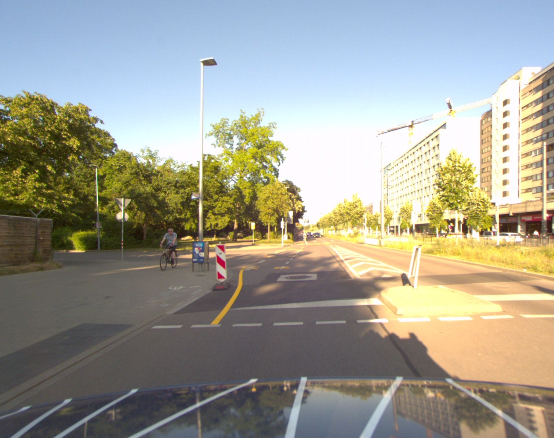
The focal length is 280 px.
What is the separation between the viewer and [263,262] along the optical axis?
15993mm

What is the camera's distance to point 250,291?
330 inches

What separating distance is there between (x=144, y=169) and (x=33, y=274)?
2099 cm

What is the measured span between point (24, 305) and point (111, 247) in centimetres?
2593

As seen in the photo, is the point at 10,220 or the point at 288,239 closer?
the point at 10,220

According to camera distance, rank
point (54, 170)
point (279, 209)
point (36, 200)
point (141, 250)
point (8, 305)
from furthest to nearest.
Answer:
point (279, 209)
point (141, 250)
point (54, 170)
point (36, 200)
point (8, 305)

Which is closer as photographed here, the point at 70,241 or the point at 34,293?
the point at 34,293

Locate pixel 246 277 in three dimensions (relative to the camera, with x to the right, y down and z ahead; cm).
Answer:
(-108, 230, 1117)

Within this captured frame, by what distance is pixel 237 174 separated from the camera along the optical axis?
1895 inches

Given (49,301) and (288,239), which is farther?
(288,239)

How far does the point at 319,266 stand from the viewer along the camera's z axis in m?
13.5

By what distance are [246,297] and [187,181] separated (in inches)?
1083

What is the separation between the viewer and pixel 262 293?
7.89 m

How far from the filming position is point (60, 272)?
1300 cm

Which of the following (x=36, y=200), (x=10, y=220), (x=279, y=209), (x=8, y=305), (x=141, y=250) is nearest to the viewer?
(x=8, y=305)

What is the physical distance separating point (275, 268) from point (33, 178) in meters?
10.4

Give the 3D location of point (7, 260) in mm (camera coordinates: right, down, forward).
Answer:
(-10014, 1592, 11702)

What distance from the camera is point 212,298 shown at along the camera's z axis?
770cm

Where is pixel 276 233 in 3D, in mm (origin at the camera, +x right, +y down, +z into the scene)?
(300, 2387, 45344)

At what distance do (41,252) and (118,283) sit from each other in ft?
18.6

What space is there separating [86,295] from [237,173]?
128 feet

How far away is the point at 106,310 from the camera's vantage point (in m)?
6.66

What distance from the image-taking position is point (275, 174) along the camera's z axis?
50125mm
